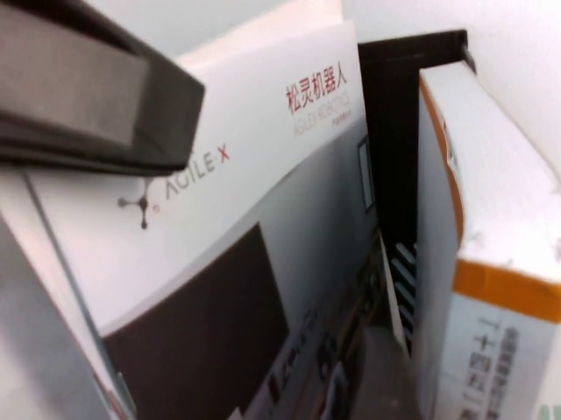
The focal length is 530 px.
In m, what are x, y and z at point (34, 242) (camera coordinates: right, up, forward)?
(-0.048, -0.005, 0.107)

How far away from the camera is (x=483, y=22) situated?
285 mm

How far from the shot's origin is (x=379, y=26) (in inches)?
11.95

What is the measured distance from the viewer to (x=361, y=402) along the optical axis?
0.273 ft

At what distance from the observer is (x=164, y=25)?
34.9 centimetres

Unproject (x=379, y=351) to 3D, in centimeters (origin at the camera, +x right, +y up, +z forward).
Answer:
(2.0, -2.5, 9.9)

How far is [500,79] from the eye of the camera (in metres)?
0.29

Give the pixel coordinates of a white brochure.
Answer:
(229, 200)

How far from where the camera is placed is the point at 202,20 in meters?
0.34

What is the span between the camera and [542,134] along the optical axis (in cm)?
29.7

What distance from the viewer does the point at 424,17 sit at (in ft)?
0.96
